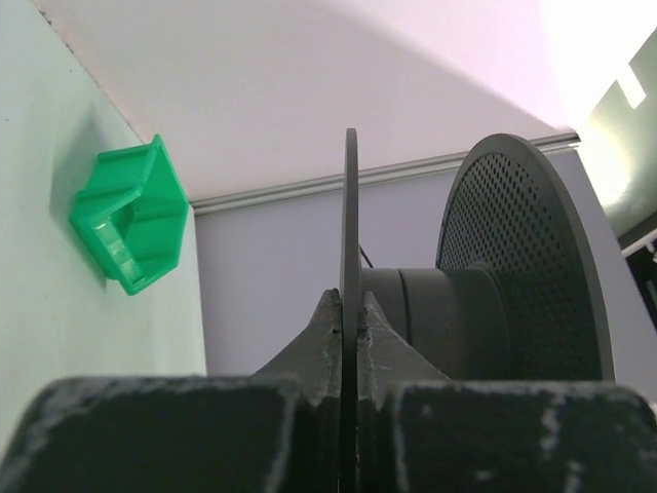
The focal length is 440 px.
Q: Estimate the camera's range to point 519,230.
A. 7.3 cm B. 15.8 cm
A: B. 15.8 cm
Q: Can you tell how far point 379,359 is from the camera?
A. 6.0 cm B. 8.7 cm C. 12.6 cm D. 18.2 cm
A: B. 8.7 cm
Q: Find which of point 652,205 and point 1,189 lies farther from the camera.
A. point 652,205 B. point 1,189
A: A. point 652,205
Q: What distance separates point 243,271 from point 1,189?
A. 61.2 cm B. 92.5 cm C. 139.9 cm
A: A. 61.2 cm
